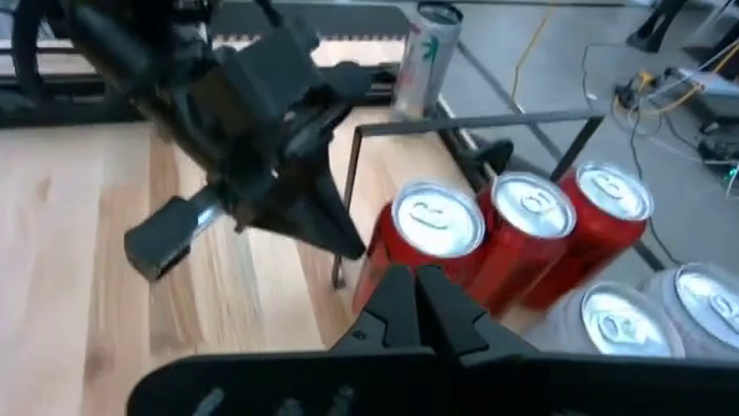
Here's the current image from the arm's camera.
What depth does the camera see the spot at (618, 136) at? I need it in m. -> 2.27
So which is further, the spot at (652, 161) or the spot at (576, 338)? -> spot at (652, 161)
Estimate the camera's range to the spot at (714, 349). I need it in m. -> 0.21
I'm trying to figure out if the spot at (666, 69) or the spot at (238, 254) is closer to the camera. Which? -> spot at (238, 254)
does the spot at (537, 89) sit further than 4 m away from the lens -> nope
